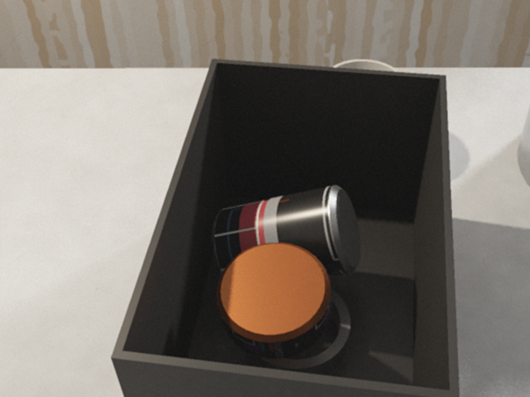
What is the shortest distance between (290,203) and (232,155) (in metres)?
0.131

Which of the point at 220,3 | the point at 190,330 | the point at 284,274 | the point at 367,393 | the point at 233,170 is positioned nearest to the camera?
the point at 367,393

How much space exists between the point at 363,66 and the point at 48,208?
1.176ft

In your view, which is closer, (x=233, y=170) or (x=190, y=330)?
(x=190, y=330)

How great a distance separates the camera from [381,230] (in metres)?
0.704

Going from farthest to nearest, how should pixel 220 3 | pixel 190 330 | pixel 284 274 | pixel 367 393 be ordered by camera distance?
pixel 220 3 → pixel 190 330 → pixel 284 274 → pixel 367 393

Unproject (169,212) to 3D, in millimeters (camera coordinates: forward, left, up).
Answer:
(504, 67, -10)

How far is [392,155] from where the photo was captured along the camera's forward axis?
667 mm

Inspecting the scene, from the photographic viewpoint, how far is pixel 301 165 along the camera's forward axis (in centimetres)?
69.4

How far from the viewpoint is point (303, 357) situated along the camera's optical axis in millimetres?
607

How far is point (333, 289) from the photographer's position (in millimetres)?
626

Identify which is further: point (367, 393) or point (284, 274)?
point (284, 274)

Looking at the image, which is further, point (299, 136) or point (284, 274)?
point (299, 136)

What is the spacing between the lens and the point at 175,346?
0.561 meters

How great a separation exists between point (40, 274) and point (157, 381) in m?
0.290

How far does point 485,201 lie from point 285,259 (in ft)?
0.940

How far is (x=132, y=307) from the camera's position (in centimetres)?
44.4

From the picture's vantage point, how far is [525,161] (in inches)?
29.33

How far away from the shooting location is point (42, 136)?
81.7cm

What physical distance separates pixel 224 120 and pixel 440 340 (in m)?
0.307

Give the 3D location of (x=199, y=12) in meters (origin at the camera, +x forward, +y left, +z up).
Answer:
(1.180, 0.107, 0.306)

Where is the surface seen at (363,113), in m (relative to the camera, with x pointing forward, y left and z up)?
(0.636, -0.088, 0.075)

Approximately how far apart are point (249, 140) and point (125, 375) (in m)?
0.303
